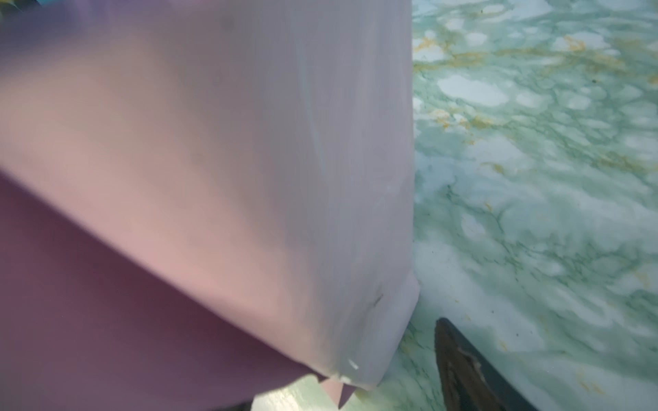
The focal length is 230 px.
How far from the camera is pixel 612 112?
8.57 inches

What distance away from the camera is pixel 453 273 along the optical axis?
185 mm

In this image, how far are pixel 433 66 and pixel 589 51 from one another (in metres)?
0.17

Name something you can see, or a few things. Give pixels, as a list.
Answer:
- paper [249,178]

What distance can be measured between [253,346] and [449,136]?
252mm

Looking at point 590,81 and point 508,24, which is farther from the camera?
point 508,24

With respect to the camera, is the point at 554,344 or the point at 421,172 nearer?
the point at 554,344

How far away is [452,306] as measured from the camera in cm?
17.4

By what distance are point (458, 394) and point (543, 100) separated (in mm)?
290

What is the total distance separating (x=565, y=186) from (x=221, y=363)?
0.26 meters

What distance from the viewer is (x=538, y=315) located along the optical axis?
158 mm

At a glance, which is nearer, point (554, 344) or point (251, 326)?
point (251, 326)

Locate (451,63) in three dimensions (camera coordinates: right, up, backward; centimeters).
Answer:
(13.9, 17.4, -31.3)

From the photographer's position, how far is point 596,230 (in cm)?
17.4

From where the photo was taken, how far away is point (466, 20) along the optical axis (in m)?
0.35

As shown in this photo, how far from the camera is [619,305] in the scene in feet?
0.49

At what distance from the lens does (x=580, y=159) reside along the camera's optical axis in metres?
0.20

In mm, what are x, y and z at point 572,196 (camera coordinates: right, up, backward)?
(185, 2, -190)
